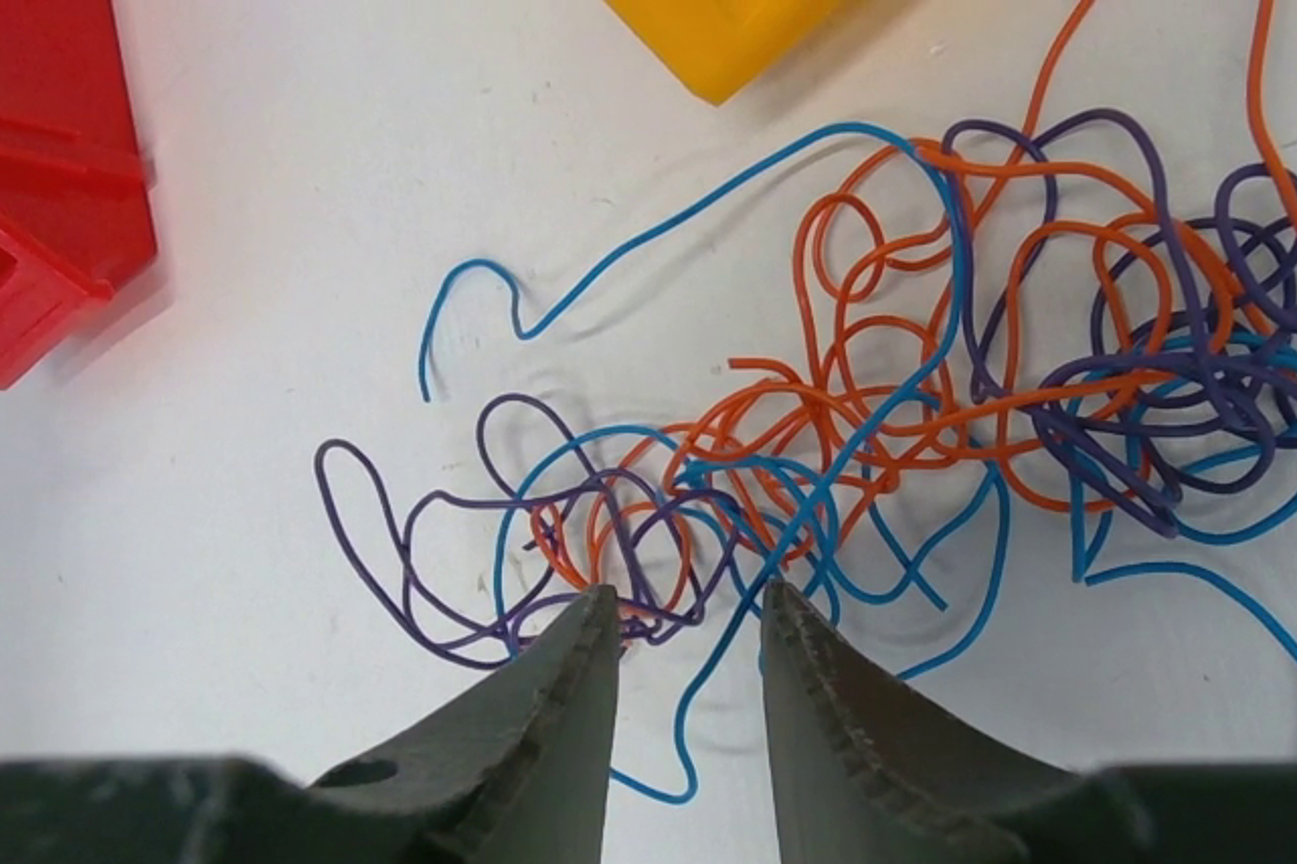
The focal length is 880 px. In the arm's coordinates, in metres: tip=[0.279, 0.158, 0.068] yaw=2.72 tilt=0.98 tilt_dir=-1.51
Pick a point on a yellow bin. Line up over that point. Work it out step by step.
Yellow bin: at (717, 61)
Spot straight below the gripper: (834, 562)
Error right in the image ≈ -0.008 m
Error up in the image ≈ 0.099 m
Image right, in the arm's axes = (cos(yaw), sin(yaw)) = (cos(2.72), sin(2.72)) = (-0.912, 0.409)
Image up, in the arm's axes = (-sin(yaw), cos(yaw)) = (-0.409, -0.912)
Move = error right * image right + error up * image up = -0.008 * (-0.912, 0.409) + 0.099 * (-0.409, -0.912) = (-0.033, -0.094) m
Goal = tip + move = (0.279, 0.158) + (-0.033, -0.094) = (0.246, 0.064) m
Distance to move = sqrt((-0.033)^2 + (-0.094)^2) = 0.100 m
Lined up before the move (within 0.02 m)? 0.100 >= 0.02, so no
